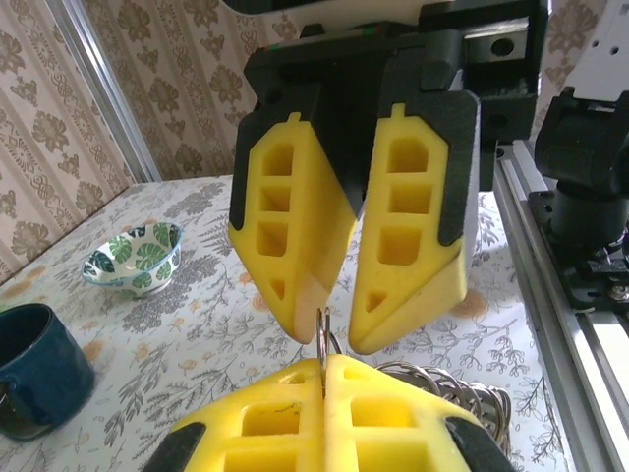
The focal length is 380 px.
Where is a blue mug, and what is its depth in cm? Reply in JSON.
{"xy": [46, 374], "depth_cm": 31.2}
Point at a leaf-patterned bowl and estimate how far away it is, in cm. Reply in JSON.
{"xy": [136, 263], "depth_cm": 51.0}
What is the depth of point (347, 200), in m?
0.15
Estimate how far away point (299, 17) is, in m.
0.13
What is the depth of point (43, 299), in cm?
51.4
